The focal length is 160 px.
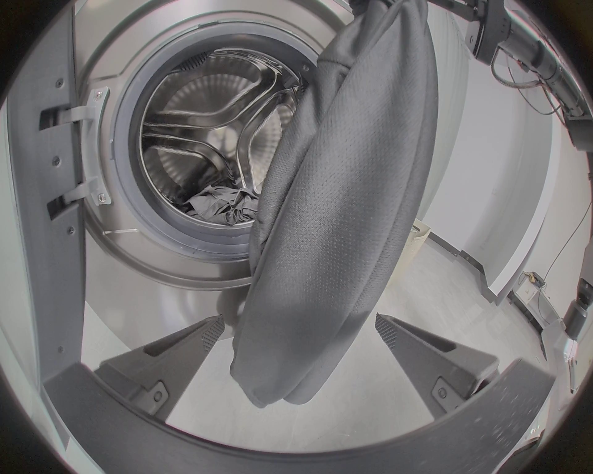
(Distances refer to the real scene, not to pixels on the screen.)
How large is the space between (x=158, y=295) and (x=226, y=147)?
39.2 centimetres

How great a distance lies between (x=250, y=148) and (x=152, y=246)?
376 millimetres

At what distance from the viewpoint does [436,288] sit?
86.9cm

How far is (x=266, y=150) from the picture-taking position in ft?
1.53

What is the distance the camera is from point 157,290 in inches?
7.83

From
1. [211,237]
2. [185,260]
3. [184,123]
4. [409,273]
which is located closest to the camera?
[185,260]

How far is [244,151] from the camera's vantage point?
419 millimetres

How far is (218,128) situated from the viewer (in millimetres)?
348

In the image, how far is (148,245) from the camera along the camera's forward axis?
17.2 centimetres

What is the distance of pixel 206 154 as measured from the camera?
373mm

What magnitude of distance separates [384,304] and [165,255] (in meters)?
0.82

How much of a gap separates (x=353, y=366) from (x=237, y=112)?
2.663 ft

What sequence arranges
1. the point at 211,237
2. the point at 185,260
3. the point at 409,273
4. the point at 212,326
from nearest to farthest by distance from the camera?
the point at 212,326
the point at 185,260
the point at 211,237
the point at 409,273

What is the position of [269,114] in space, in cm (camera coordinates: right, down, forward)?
(-8.1, -36.6, 40.7)

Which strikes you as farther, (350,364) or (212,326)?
(350,364)

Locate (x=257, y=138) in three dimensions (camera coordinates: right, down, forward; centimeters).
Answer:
(-11.6, -29.1, 42.6)

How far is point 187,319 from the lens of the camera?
0.26m

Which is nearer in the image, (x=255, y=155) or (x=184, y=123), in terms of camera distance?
(x=184, y=123)

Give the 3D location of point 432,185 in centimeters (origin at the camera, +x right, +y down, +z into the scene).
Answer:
(171.0, -64.1, 159.1)

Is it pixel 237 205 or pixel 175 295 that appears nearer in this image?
pixel 175 295

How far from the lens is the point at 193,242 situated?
20.9 cm

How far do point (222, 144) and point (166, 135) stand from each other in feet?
0.51

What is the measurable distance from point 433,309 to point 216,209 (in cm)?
111.8
